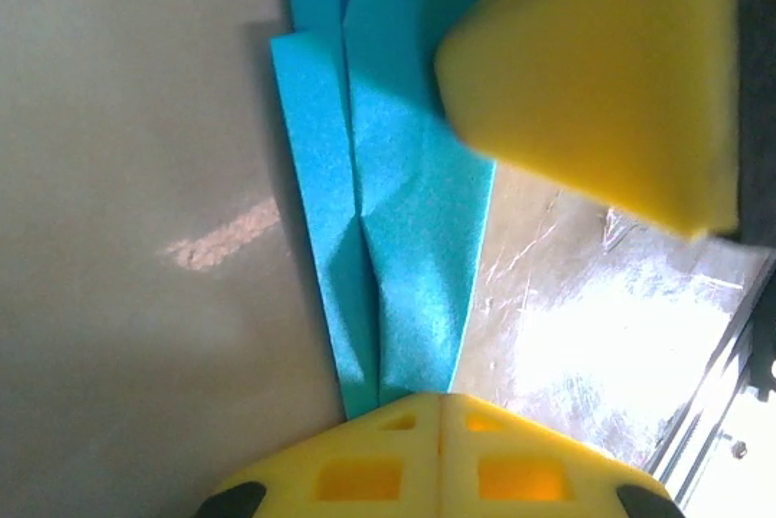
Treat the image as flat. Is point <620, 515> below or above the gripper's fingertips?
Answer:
Below.
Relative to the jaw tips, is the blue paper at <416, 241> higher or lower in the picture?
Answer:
Higher.
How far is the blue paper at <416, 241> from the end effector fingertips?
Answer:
34 millimeters.
